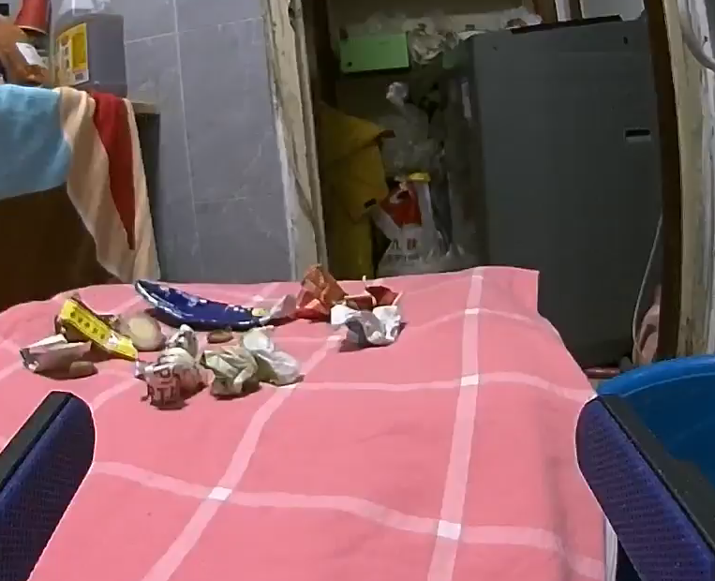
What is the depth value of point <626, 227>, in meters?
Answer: 1.269 meters
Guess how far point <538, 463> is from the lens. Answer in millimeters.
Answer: 257 millimeters
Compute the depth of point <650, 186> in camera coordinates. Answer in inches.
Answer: 49.0 inches
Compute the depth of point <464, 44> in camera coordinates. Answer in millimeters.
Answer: 1253 millimeters
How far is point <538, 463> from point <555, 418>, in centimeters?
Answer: 3.4 centimeters
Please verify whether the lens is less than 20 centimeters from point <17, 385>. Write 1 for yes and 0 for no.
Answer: 0
